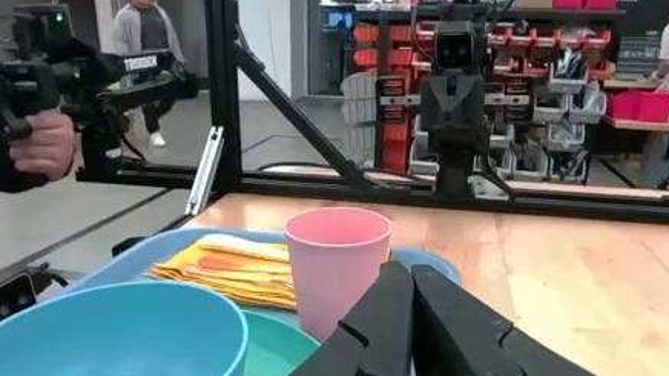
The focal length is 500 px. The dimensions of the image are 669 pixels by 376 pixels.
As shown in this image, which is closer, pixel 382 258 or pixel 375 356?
pixel 375 356

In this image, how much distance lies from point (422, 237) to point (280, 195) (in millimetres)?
246

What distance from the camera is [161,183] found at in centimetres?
80.6

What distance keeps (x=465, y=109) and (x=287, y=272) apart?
28.4 cm

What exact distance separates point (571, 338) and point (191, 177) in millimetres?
595

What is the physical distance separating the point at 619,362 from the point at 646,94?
6.493ft

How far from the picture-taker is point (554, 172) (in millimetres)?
2211

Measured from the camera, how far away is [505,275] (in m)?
0.52

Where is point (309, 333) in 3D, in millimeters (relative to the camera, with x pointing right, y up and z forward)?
(-18, -109, 368)

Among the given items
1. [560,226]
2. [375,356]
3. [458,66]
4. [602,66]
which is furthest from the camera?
[602,66]

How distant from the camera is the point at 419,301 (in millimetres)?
84

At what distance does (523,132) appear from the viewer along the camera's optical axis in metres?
2.22

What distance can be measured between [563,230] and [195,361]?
0.51 meters

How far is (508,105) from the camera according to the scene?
215.1 centimetres

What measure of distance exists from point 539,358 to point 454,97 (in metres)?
0.53

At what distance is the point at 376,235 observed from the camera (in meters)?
0.38

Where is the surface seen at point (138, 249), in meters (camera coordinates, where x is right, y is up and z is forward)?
(-0.201, -0.064, 0.520)

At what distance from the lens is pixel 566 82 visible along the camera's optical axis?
2037 millimetres

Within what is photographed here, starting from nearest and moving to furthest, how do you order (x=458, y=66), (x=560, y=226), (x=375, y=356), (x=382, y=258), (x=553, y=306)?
(x=375, y=356) → (x=382, y=258) → (x=553, y=306) → (x=458, y=66) → (x=560, y=226)

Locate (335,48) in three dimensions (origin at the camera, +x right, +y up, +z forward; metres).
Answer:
(0.014, 1.386, 4.973)

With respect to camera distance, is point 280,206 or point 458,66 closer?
point 458,66

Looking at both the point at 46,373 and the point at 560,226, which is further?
the point at 560,226

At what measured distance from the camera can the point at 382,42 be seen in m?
2.46
